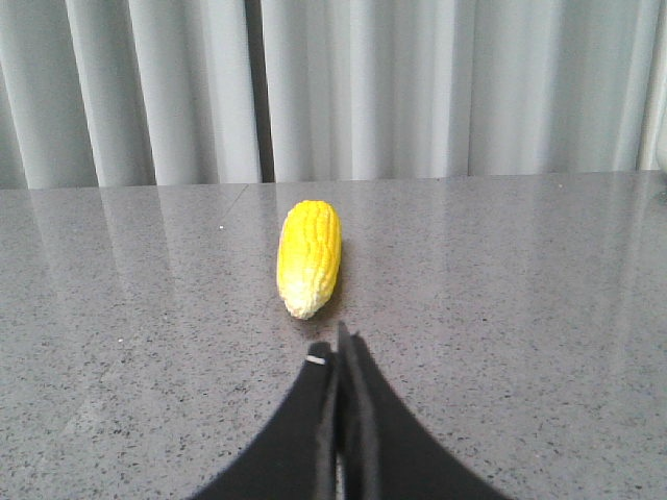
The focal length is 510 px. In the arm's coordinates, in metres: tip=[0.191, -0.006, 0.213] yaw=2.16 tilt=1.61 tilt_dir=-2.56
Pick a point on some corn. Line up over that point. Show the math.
Corn: at (309, 257)
Going straight down, the gripper lands: below the picture
Offset right in the picture ≈ -0.026 m
Offset up in the picture ≈ 0.237 m
Picture right, in the arm's axes = (cos(yaw), sin(yaw)) = (cos(2.16), sin(2.16)) = (-0.556, 0.831)
Picture up, in the arm's axes = (-sin(yaw), cos(yaw)) = (-0.831, -0.556)
Move = offset right × picture right + offset up × picture up = -0.026 × (-0.556, 0.831) + 0.237 × (-0.831, -0.556) = (-0.182, -0.153) m
New position = tip + move = (0.191, -0.006) + (-0.182, -0.153) = (0.009, -0.159) m
Distance to move = √((-0.182)² + (-0.153)²) = 0.238 m
Already lined up (within 0.02 m)? 0.238 ≥ 0.02, so no
